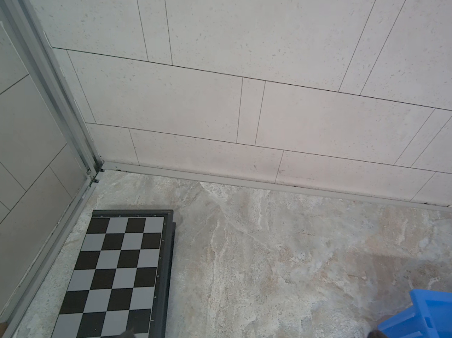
| gripper advance to level with the chessboard at pixel 114,302 (cm) | 15 |
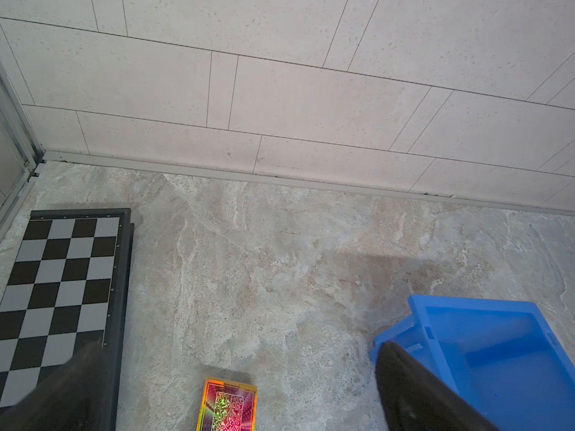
| gripper advance to level with the shiny patterned card at pixel 230,398 (cm) | 11 |
